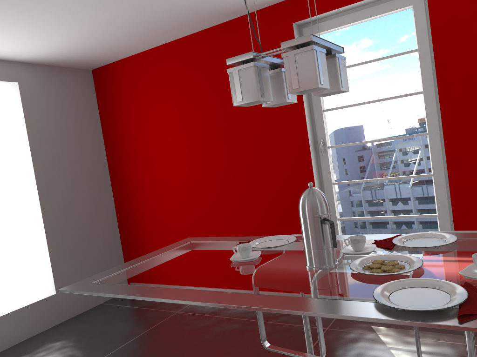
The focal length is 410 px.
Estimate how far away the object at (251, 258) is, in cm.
163.9
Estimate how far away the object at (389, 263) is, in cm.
128.1
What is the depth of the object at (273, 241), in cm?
181.4
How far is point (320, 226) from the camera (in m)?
1.333
